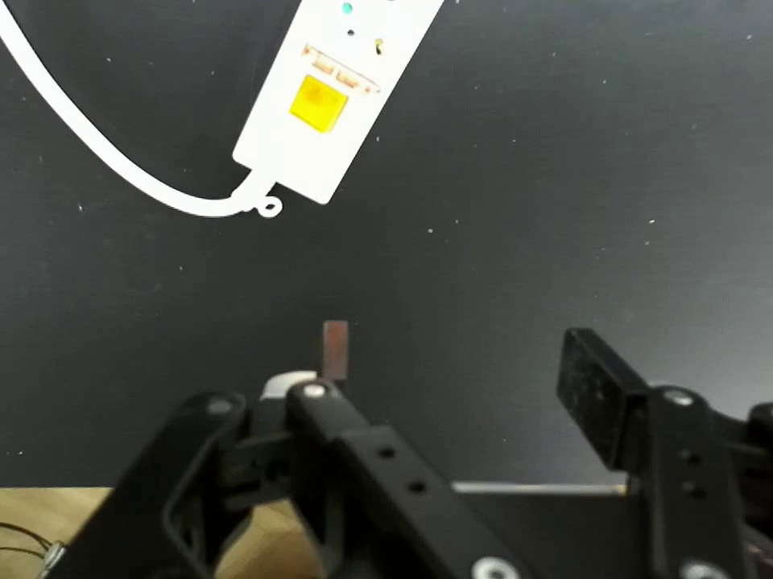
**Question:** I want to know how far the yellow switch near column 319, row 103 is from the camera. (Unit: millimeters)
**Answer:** Roughly 256 mm from the viewpoint.

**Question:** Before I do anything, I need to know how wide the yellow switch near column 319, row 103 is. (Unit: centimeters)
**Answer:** 2.0 cm wide.

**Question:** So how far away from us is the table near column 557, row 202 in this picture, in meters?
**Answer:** Approximately 0.321 m.

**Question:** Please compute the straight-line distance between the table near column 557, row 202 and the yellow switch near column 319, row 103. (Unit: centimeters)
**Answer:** approx 14.5 cm

